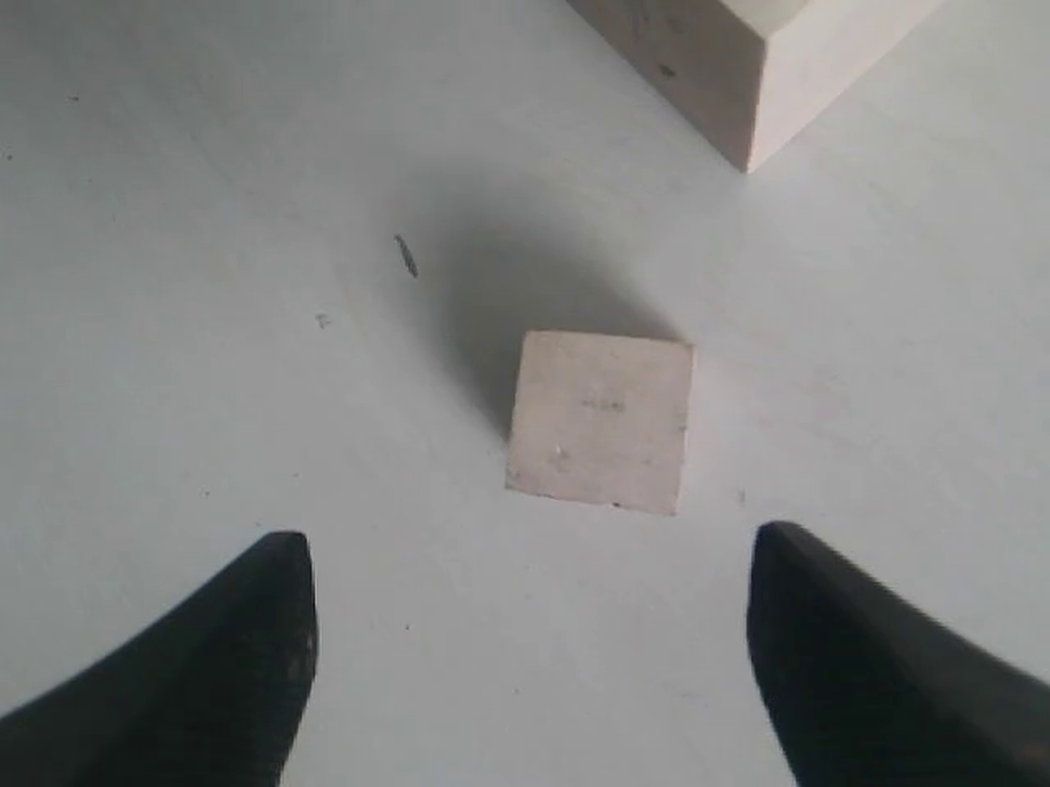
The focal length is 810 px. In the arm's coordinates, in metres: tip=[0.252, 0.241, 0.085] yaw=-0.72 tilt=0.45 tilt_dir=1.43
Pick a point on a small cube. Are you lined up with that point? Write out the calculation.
Small cube: at (599, 427)
Going straight down, the gripper lands at: (594, 519)
Error right in the picture: about 0.001 m
Error up in the picture: about 0.021 m
Picture right, in the arm's axes = (cos(yaw), sin(yaw)) = (cos(-0.72), sin(-0.72)) = (0.752, -0.659)
Picture up, in the arm's axes = (-sin(yaw), cos(yaw)) = (0.659, 0.752)
Move = error right * picture right + error up * picture up = 0.001 * (0.752, -0.659) + 0.021 * (0.659, 0.752) = (0.015, 0.015) m
Target = tip + move = (0.252, 0.241) + (0.015, 0.015) = (0.267, 0.256) m
Length of the move = sqrt(0.015^2 + 0.015^2) = 0.021 m
Lined up (within 0.02 m)? 0.021 >= 0.02, so no
